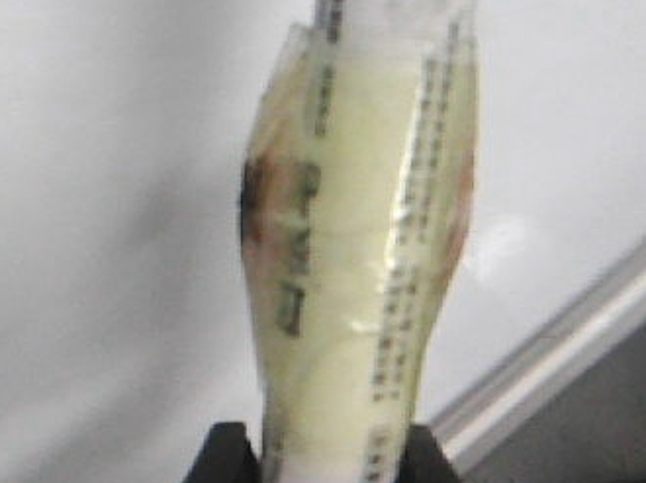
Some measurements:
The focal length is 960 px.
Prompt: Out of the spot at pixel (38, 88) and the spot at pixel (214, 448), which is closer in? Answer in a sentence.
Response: The spot at pixel (38, 88) and the spot at pixel (214, 448) differ in depth, and the closer of them is the spot at pixel (214, 448).

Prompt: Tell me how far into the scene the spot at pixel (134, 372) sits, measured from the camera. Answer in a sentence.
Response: Seen from the camera, the spot at pixel (134, 372) lies at a depth of 16.8 centimeters.

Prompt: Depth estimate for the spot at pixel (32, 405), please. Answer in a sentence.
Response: The depth at the spot at pixel (32, 405) is 16.0 centimeters.

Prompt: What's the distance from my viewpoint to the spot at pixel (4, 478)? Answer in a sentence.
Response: The spot at pixel (4, 478) is at a depth of 16.4 centimeters.

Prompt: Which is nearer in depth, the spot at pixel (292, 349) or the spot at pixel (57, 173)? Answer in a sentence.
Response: Of the spot at pixel (292, 349) and the spot at pixel (57, 173), nearest the camera position is the spot at pixel (292, 349).

